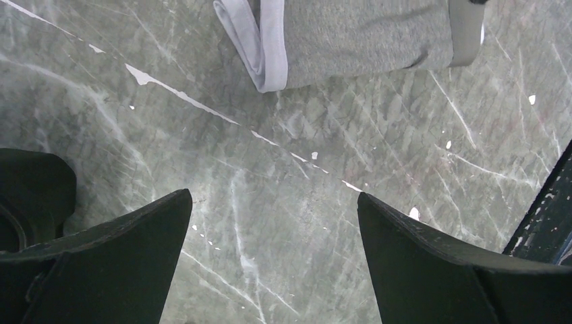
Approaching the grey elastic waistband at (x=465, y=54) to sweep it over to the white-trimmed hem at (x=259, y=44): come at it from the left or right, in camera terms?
right

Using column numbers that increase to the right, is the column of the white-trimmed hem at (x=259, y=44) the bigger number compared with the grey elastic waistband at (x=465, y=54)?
no

